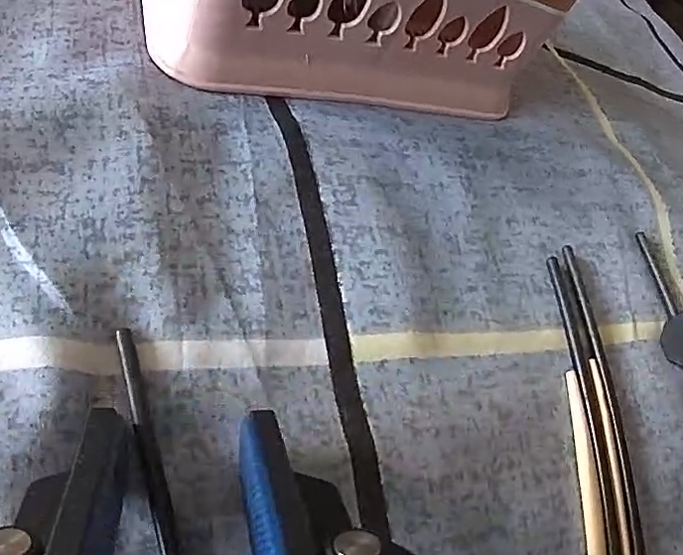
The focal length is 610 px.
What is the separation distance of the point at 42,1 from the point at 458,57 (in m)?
0.15

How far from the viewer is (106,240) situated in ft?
0.46

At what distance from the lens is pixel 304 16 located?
178mm

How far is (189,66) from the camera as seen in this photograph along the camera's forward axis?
17.9cm

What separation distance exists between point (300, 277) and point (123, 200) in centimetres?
4.9

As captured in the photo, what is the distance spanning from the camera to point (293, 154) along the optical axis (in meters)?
0.18

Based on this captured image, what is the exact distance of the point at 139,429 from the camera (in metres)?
0.12

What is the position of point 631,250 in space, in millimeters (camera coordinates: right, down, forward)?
(119, -10, 228)

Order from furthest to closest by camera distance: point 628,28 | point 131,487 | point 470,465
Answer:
point 628,28 → point 470,465 → point 131,487

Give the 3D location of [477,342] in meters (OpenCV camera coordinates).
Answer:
(0.039, 0.018, 0.172)

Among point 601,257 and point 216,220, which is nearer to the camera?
point 216,220

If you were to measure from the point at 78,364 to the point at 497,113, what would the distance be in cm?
18.2

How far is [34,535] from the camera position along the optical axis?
74 millimetres

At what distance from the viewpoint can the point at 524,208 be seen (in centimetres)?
21.2

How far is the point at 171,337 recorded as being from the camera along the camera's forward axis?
0.13 m

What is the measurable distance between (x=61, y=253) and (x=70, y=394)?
0.04 m

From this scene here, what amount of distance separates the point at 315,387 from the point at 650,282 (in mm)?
156

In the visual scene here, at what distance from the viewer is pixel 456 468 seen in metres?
0.15

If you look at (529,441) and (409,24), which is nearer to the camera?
(529,441)

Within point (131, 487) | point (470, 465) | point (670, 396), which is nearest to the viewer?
point (131, 487)

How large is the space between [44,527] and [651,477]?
7.12 inches

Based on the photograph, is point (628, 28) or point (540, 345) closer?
point (540, 345)

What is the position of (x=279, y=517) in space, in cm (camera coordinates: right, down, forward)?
(-0.8, 3.7, 8.9)
